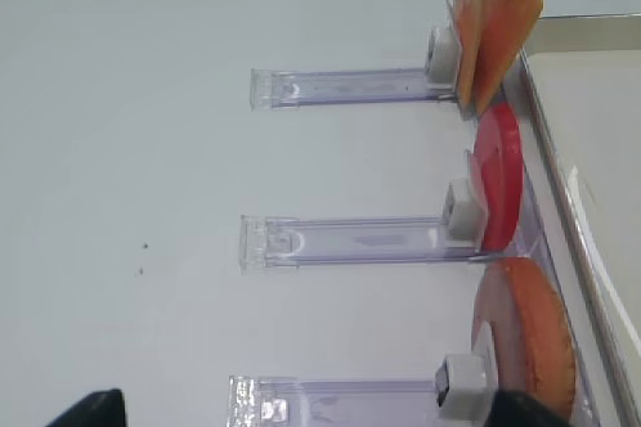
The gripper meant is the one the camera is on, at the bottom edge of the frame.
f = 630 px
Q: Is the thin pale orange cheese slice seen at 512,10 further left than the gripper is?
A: no
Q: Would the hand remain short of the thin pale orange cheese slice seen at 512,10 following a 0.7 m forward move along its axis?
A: no
